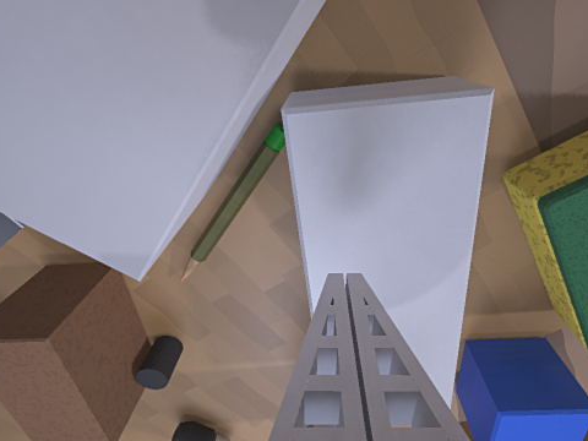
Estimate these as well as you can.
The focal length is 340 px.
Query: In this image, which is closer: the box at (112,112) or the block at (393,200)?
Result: the box
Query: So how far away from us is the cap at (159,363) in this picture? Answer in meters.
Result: 0.179 meters
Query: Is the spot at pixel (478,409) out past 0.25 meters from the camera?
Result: no
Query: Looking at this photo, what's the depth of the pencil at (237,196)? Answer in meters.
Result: 0.142 meters
